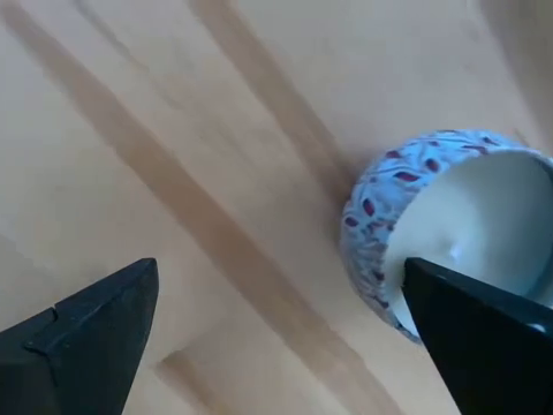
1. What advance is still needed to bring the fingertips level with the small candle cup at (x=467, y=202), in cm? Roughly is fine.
1 centimeter
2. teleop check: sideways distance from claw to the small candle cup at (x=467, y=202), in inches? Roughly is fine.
2 inches to the right
